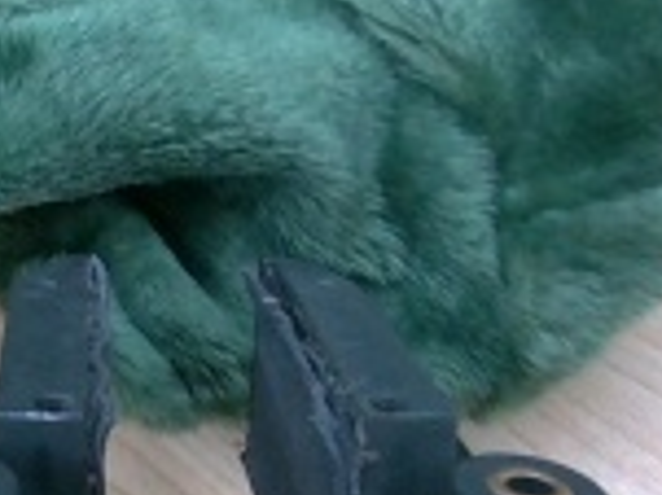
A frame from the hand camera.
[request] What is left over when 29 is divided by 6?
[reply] The remainder is 5, because 6 times 4 is 24.
[request] Calculate the distance from the cloth at (309, 32) to pixel (427, 343). Measure in centimeters. No need to be exact. Reply in plain English.
[reply] Best guess: 4cm.
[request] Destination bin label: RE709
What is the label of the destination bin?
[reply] RE709
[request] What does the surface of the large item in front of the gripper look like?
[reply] It looks soft and fuzzy, like plush fur.
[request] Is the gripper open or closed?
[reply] It is open.
[request] How far is pixel (427, 94) to pixel (278, 85)? Measure in centimeters. No need to be exact. Reply in plain English.
[reply] About 2cm apart.
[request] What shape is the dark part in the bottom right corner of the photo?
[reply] It is rounded like a ring, with a hole in it.
